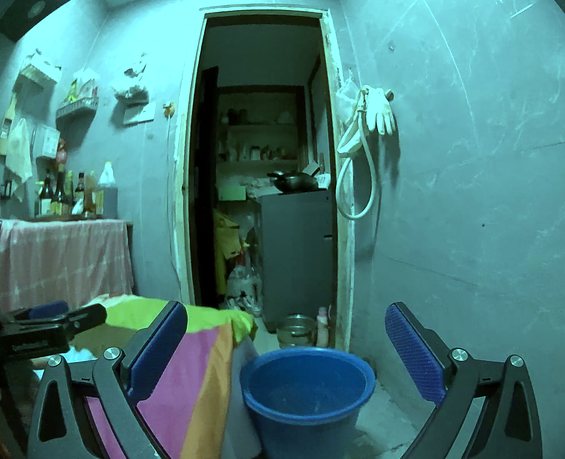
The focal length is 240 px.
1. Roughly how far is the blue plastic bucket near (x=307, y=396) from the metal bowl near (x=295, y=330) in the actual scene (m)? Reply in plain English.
They're about 0.71 m apart.
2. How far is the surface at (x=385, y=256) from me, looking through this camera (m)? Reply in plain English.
0.90 m or so.
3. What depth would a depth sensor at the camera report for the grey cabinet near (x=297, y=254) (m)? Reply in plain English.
Roughly 1.38 m from the viewpoint.
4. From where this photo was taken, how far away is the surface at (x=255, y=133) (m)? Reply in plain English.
2.23 m, roughly.
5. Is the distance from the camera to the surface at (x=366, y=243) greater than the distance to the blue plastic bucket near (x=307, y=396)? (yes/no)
Yes
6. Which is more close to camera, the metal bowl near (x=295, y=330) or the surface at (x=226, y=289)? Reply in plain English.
That's the metal bowl near (x=295, y=330).
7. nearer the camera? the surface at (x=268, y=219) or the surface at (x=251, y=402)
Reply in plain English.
The surface at (x=251, y=402), it seems.
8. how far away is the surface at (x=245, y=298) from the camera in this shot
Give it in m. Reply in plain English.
1.73 m from the camera.
